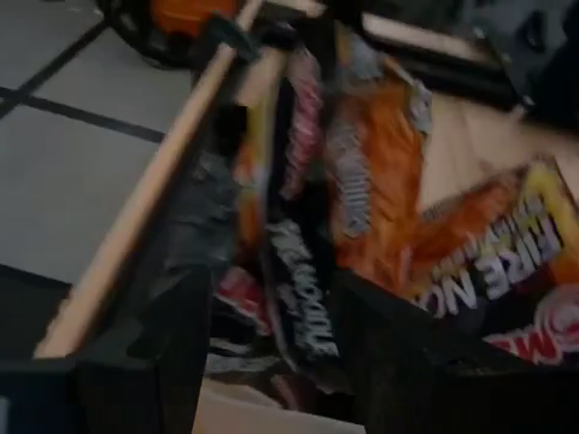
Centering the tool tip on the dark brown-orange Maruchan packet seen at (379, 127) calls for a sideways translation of 0.043 m to the right.
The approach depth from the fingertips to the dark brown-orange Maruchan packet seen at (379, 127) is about 0.057 m.
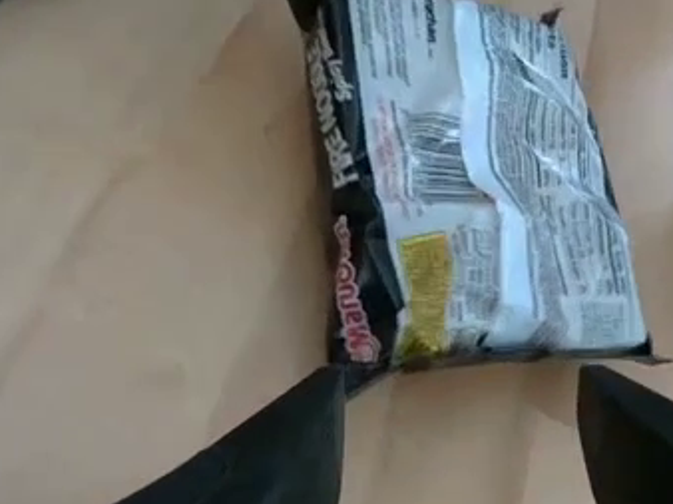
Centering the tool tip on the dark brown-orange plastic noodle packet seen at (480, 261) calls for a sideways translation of 0.008 m to the right.
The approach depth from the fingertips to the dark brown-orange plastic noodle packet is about 0.072 m.
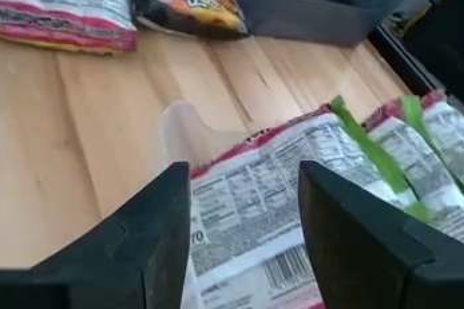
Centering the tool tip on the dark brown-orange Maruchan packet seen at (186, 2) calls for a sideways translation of 0.032 m to the left.
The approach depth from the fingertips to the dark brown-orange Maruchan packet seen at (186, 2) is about 0.303 m.
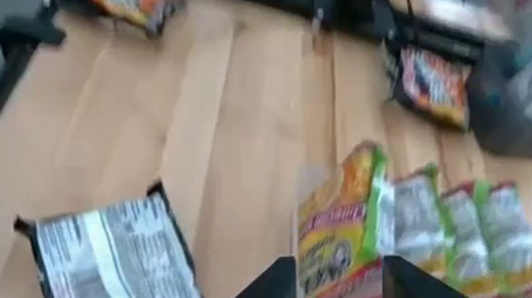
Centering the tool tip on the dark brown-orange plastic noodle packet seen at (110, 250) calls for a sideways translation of 0.153 m to the left.
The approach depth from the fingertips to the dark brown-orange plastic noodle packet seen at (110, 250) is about 0.198 m.
